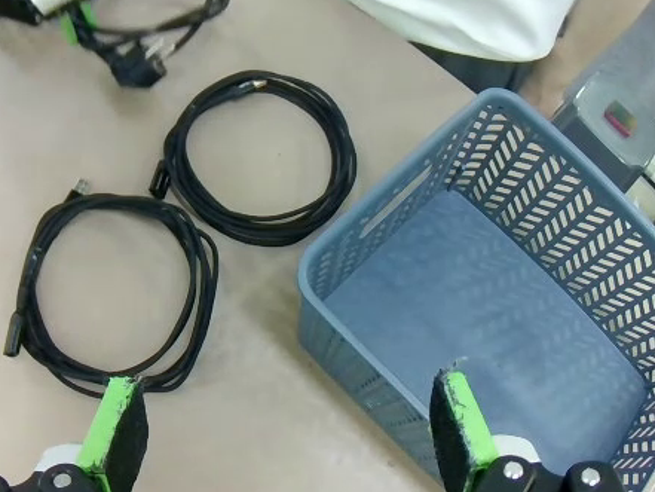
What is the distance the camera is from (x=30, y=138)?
43.9cm

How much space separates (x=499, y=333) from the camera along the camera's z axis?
43.2 cm

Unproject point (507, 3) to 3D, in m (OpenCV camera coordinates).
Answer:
(0.184, -0.240, 0.482)

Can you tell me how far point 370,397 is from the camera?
34.4cm

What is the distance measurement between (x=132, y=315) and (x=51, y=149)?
0.592ft

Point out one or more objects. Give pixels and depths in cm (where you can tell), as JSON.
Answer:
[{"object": "USB cable", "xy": [199, 292]}, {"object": "grey-blue basket", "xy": [637, 315], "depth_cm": 40.1}]

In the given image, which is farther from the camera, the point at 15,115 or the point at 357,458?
the point at 15,115

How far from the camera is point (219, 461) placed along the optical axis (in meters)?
0.36

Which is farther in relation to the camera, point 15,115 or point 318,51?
point 318,51

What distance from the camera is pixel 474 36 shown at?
518 millimetres

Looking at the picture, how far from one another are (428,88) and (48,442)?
476 mm

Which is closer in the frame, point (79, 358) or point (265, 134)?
point (79, 358)

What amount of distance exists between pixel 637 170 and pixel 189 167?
1219mm

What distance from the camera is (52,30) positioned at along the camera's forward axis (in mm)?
495

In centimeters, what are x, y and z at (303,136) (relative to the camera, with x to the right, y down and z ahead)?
(-2.1, -10.0, 48.2)

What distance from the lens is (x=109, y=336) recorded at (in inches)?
15.12

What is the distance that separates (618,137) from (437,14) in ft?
3.19

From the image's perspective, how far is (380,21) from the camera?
1.838 feet
